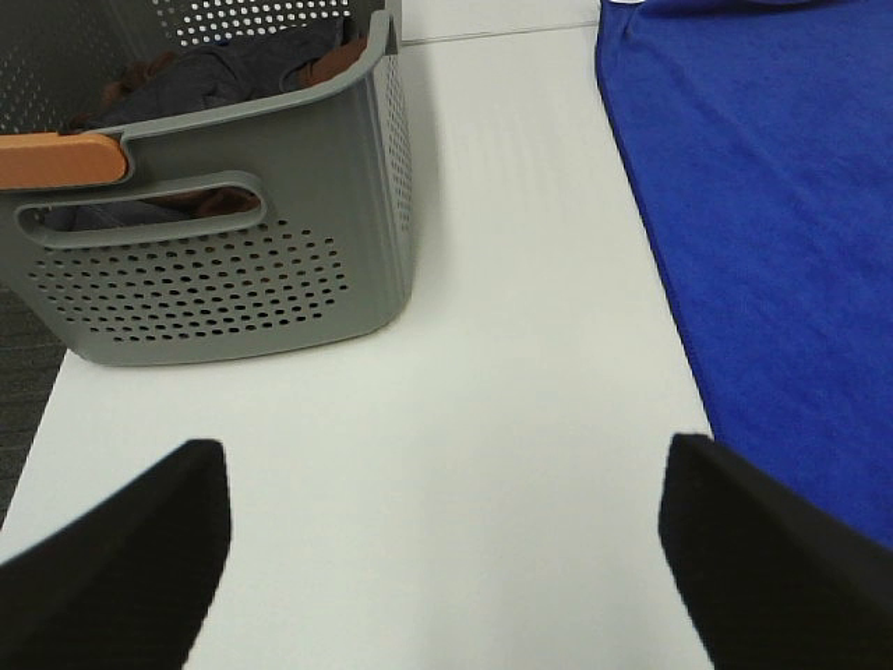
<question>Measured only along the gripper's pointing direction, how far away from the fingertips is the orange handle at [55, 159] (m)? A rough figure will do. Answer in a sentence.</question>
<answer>To be level with the orange handle at [55, 159], the gripper must still advance 0.21 meters.</answer>
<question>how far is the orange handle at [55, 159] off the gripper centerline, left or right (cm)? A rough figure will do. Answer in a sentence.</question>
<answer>The TCP must translate sideways to align with the orange handle at [55, 159], by 17 centimeters left.</answer>
